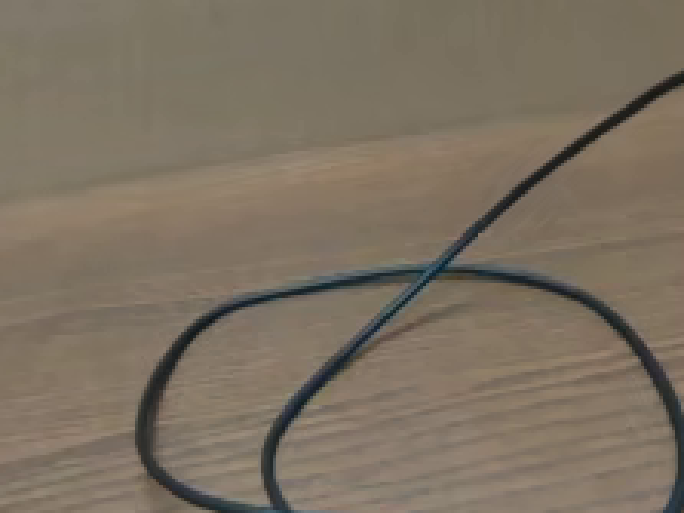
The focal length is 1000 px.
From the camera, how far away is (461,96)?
0.623 m

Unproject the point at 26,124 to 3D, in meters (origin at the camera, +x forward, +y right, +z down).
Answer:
(0.601, -0.196, -0.082)

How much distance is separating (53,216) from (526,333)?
0.302m

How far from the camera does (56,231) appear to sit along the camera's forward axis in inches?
22.28

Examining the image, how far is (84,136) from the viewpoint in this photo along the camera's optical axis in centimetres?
60.8

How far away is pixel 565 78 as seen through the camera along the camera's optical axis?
0.626 metres

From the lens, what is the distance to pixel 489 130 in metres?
0.611

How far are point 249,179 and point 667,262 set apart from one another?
246mm

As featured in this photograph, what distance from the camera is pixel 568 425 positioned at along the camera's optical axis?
1.234 ft

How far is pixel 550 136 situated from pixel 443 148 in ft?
0.207

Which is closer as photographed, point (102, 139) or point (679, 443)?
point (679, 443)

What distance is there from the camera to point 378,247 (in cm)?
50.4

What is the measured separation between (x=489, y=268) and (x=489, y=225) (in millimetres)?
42

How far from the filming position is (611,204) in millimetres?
514

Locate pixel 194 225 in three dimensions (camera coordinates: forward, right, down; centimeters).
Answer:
(55.1, -8.3, -1.7)

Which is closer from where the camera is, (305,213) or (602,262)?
(602,262)

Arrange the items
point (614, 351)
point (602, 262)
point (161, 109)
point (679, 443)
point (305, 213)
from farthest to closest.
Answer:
point (161, 109) → point (305, 213) → point (602, 262) → point (614, 351) → point (679, 443)

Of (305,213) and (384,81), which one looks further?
(384,81)

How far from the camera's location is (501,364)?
41.1cm

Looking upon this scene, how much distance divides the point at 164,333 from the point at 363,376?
103 mm

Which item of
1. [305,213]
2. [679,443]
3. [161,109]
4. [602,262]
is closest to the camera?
[679,443]

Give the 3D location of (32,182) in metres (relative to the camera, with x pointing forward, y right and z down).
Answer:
(0.619, -0.197, -0.047)

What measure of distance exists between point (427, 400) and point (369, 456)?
0.038 metres
